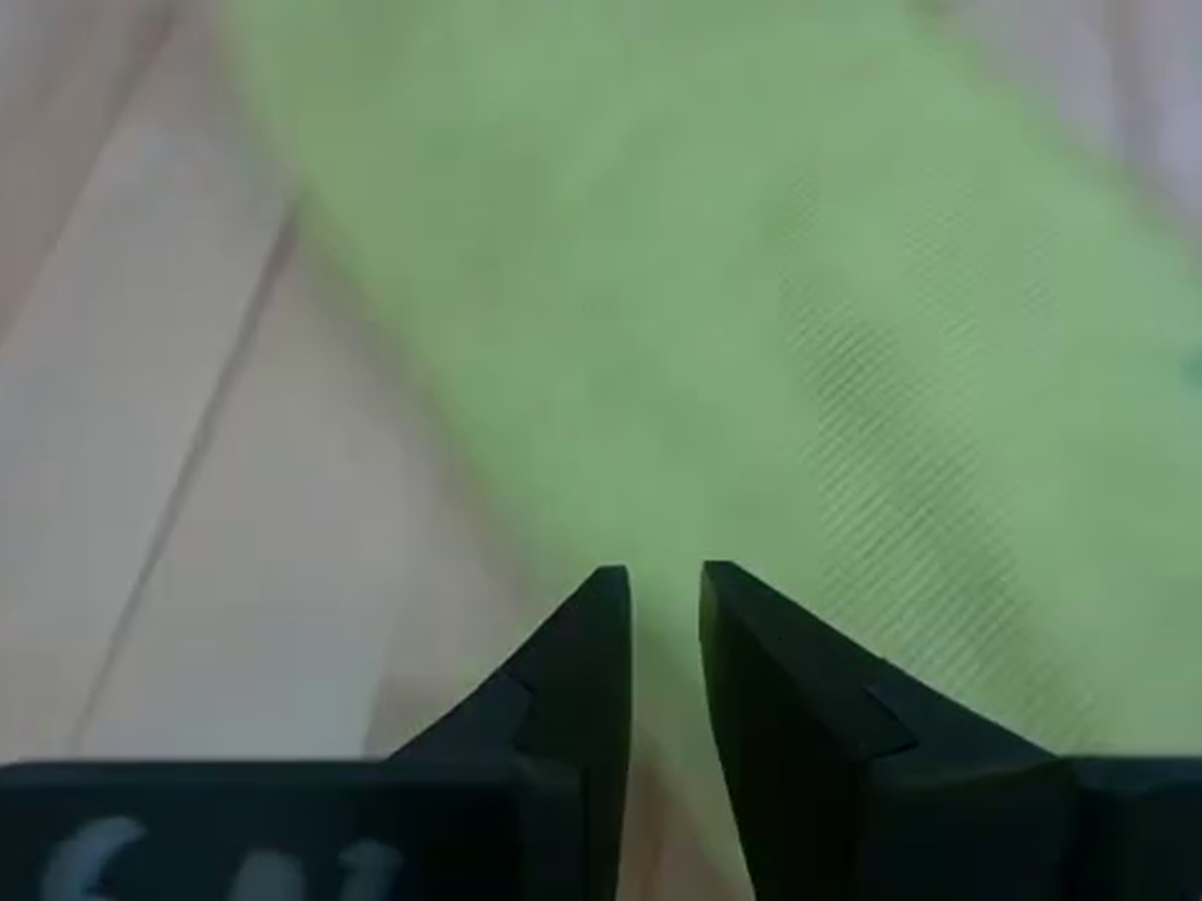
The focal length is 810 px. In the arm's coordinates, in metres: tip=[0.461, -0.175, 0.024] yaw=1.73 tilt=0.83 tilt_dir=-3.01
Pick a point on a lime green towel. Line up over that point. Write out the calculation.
Lime green towel: at (815, 336)
Where the gripper would land: (647, 637)
Error right in the image ≈ 0.032 m
Error up in the image ≈ 0.054 m
Image right, in the arm's axes = (cos(yaw), sin(yaw)) = (cos(1.73), sin(1.73)) = (-0.159, 0.987)
Image up, in the arm's axes = (-sin(yaw), cos(yaw)) = (-0.987, -0.159)
Move = error right × image right + error up × image up = 0.032 × (-0.159, 0.987) + 0.054 × (-0.987, -0.159) = (-0.058, 0.023) m
New position = tip + move = (0.461, -0.175) + (-0.058, 0.023) = (0.403, -0.152) m
Distance to move = √((-0.058)² + 0.023²) = 0.062 m
Already lined up (within 0.02 m)? 0.062 ≥ 0.02, so no
